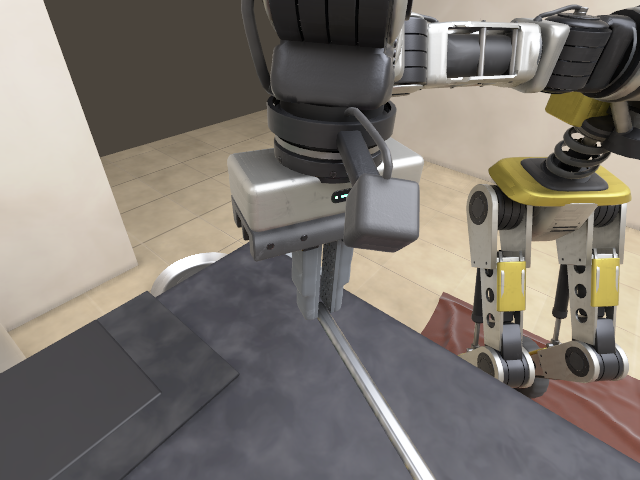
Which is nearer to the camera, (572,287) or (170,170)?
(572,287)

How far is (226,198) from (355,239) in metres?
2.22

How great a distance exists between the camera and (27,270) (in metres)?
1.34

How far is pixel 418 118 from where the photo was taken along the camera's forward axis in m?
2.71

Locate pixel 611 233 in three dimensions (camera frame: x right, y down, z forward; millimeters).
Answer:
(707, -16, 850)

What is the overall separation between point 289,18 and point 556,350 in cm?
108.2

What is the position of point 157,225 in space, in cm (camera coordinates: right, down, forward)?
(-91.8, -8.2, 198.2)

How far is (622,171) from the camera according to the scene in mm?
2069

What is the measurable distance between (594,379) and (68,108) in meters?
1.77

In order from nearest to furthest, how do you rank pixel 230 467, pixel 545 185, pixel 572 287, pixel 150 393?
1. pixel 230 467
2. pixel 150 393
3. pixel 545 185
4. pixel 572 287

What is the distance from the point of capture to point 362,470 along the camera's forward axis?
1.260 ft

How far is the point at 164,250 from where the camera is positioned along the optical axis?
5.940 ft

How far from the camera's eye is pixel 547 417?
0.44 metres

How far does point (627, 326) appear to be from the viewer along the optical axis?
5.028 feet

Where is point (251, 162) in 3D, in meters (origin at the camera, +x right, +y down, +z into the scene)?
(-0.038, -0.043, 0.194)

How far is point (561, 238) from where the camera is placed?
89.7 centimetres

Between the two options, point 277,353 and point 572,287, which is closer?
point 277,353

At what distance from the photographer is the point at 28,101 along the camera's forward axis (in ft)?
3.73

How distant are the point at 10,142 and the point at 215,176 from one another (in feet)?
4.48

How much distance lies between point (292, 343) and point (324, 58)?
16.66 inches

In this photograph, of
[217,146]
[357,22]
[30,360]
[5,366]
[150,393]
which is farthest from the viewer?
[217,146]

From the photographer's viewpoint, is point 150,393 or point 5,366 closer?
point 150,393

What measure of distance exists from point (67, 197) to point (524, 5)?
2.54 meters
